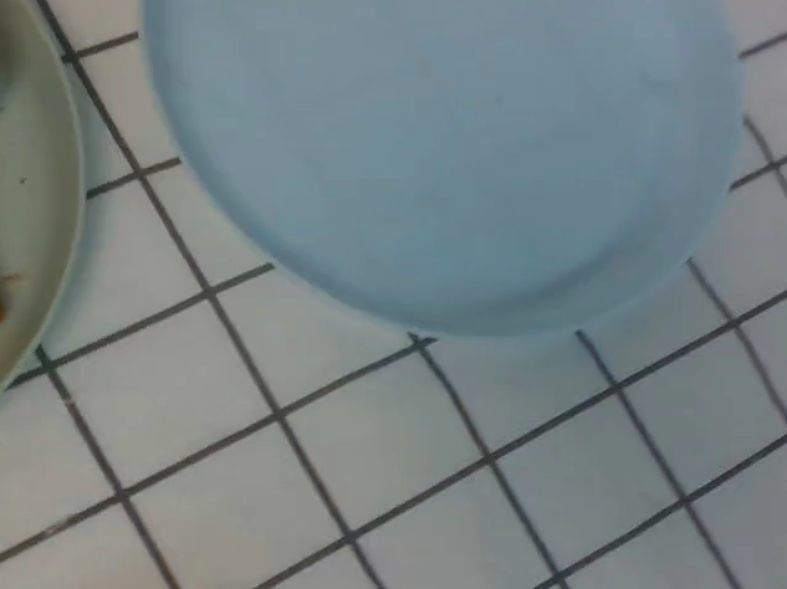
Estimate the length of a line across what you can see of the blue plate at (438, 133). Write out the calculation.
Real size ≈ 17.7 cm
Opposite edges: (177, 149), (739, 149)
Size in the image = 739 - 177 = 562 px
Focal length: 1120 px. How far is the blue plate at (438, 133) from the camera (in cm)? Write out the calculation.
Distance = focal length · real size / size in the image = 1120 · 17.7 / 562 = 35.3 cm
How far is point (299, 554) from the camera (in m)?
0.306
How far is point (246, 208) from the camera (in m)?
0.322
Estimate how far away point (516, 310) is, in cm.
33.5
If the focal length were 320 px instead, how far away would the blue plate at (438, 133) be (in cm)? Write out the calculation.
Distance = focal length · real size / size in the image = 320 · 17.7 / 562 = 10.1 cm
